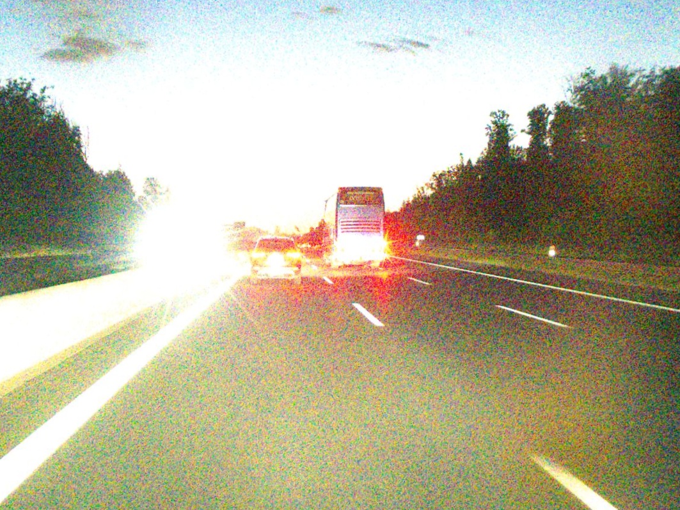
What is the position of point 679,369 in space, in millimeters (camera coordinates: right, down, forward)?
(4084, 1315, 12664)

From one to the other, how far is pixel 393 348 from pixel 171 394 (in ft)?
17.1

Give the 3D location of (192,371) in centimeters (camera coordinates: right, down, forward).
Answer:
(-169, 127, 1179)

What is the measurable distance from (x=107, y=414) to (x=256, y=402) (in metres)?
1.45

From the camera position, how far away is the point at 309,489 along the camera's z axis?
637 centimetres

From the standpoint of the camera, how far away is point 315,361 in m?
12.9

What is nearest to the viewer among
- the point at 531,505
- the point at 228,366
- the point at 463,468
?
the point at 531,505

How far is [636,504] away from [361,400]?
13.5 ft

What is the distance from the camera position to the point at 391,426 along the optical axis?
27.8 ft

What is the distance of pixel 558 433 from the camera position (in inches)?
333

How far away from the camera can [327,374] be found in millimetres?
11805

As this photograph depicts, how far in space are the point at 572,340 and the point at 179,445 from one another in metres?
10.0

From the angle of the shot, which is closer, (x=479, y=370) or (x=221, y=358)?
(x=479, y=370)

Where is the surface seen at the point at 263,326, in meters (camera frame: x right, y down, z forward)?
(-1.35, 1.20, 18.13)

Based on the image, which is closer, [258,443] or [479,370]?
[258,443]

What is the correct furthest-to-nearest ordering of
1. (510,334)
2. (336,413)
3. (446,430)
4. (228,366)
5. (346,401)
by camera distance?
(510,334) > (228,366) > (346,401) > (336,413) > (446,430)

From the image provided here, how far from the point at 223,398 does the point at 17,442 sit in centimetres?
247

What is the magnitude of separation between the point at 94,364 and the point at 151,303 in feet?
37.2

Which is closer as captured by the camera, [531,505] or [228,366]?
[531,505]

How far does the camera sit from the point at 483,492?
251 inches

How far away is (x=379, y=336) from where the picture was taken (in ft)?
53.7

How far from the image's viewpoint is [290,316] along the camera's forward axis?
2017cm

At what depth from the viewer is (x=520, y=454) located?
747cm
